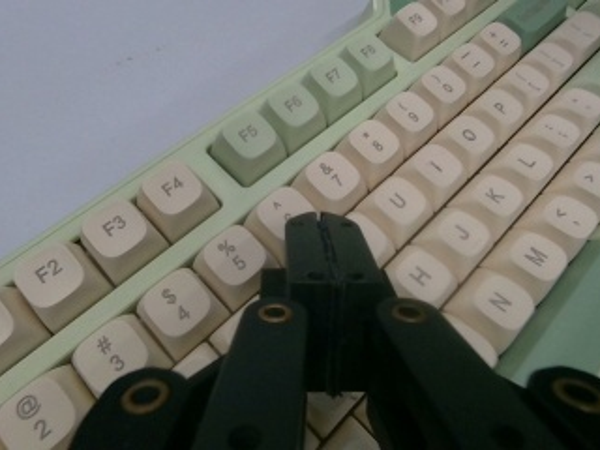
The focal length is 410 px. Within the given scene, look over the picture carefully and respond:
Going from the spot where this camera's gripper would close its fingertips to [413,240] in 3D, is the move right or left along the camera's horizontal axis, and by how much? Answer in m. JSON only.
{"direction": "right", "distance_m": 0.030}

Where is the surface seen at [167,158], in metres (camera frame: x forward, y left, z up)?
(0.127, 0.042, 0.021)

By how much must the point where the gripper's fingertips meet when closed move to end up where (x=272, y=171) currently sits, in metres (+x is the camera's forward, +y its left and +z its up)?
(0.014, 0.011, 0.024)

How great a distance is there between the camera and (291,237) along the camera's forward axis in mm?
89

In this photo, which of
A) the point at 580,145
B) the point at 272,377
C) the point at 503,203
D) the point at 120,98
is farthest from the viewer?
the point at 120,98

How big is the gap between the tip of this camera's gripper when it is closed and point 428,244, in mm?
34

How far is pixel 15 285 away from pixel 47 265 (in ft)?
0.05

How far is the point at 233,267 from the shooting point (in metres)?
0.11

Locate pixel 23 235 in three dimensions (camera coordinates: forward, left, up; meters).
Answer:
(0.145, 0.103, -0.004)

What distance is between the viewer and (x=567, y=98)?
0.492 feet

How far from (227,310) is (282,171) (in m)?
0.05

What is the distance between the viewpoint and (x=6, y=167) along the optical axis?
0.526ft

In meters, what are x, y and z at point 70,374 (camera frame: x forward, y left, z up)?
(0.092, 0.054, -0.035)

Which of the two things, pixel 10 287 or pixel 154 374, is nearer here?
pixel 154 374

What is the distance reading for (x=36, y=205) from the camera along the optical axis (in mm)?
152

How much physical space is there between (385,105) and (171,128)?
0.302 feet

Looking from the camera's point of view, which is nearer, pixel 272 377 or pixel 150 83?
pixel 272 377

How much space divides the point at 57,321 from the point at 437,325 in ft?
0.29

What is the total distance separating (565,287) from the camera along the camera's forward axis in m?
0.12

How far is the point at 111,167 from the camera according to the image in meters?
0.16

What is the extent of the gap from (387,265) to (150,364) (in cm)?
6.8

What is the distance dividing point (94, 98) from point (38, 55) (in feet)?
0.16

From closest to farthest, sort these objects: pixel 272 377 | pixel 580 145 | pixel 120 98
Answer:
pixel 272 377 → pixel 580 145 → pixel 120 98

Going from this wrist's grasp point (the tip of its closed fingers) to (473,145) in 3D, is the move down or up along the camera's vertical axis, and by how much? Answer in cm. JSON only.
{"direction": "up", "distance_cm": 3.4}

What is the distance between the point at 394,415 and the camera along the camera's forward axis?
0.221ft

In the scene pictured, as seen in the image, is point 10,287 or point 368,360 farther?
point 10,287

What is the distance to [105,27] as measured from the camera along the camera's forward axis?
0.21 meters
